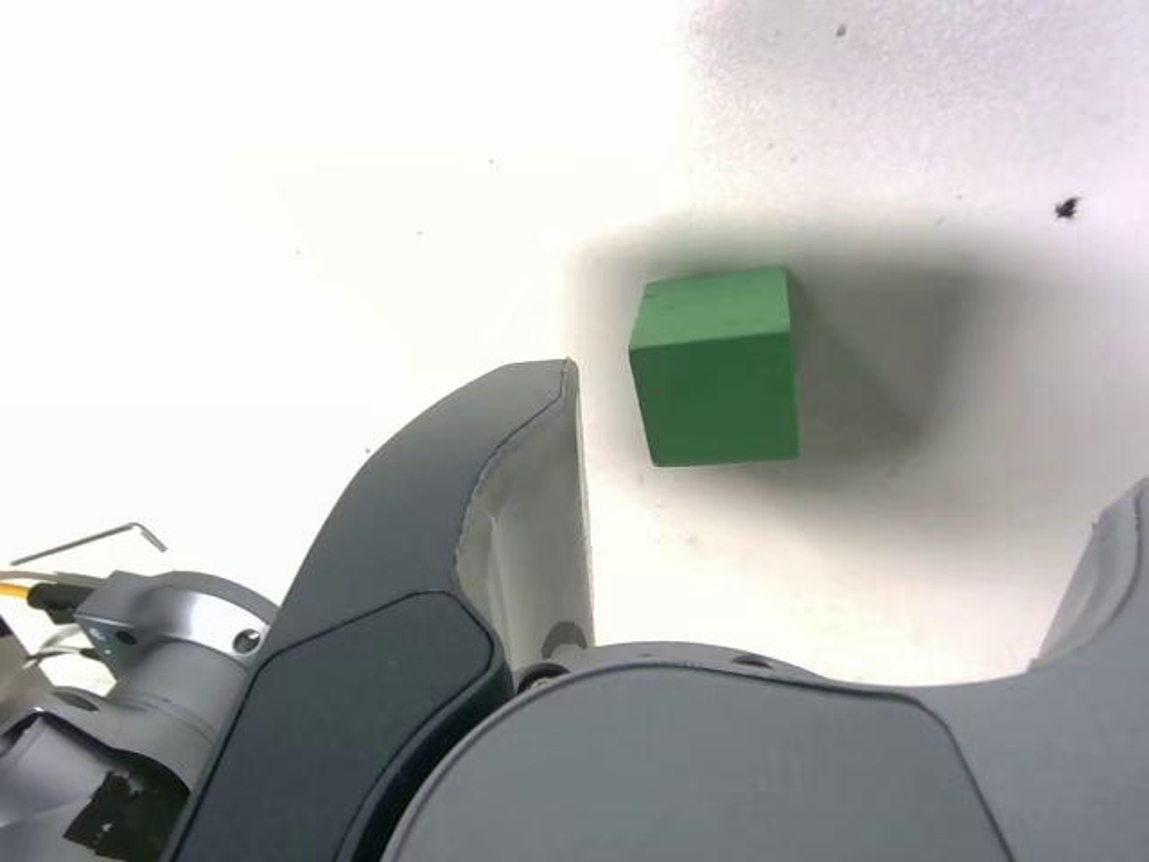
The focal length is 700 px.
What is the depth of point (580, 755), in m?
0.056
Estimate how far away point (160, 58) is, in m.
0.197
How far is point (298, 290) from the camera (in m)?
0.234
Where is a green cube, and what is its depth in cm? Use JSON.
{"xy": [717, 367], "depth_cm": 17.5}
